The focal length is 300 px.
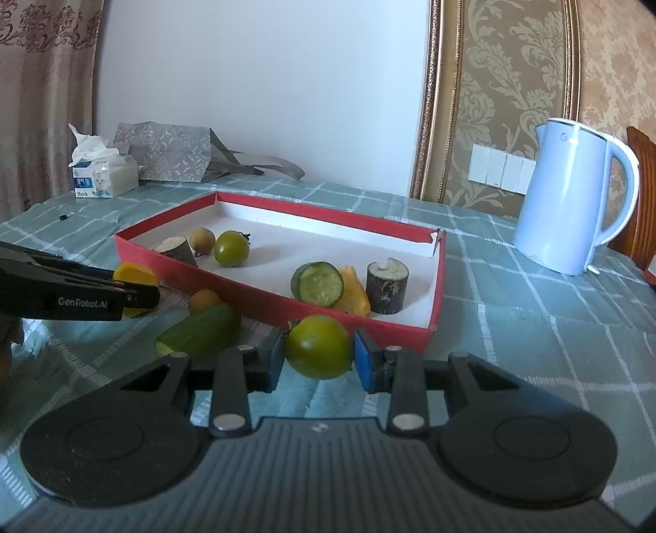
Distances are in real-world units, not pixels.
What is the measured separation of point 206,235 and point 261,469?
29.6cm

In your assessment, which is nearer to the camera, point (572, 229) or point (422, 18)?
point (572, 229)

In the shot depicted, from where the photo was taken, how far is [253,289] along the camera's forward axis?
0.706ft

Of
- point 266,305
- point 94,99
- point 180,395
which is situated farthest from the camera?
point 94,99

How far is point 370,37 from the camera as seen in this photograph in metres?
0.64

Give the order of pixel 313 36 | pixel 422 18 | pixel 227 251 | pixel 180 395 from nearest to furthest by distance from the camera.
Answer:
pixel 180 395, pixel 227 251, pixel 422 18, pixel 313 36

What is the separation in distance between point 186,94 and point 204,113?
0.11m

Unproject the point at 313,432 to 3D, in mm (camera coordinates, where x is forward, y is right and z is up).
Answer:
(54, -1, -34)

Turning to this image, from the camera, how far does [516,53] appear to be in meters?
0.49

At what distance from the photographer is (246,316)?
0.762ft

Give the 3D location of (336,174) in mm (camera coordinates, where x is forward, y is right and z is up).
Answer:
(821, 50, 236)

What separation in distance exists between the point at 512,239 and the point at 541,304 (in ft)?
0.75

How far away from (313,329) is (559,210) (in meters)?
0.44

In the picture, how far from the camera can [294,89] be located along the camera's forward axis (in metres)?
0.75

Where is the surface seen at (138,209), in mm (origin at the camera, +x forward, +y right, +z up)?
(447, -303, 84)

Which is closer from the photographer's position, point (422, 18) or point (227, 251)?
point (227, 251)

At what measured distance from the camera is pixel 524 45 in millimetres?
469

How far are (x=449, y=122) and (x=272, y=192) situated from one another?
0.43m

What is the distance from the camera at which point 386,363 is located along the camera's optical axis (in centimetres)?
9.5

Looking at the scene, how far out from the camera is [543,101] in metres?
0.51

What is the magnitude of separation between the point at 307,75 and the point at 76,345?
808 mm

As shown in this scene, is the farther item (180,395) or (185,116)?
(185,116)

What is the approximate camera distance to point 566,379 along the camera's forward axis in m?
0.18
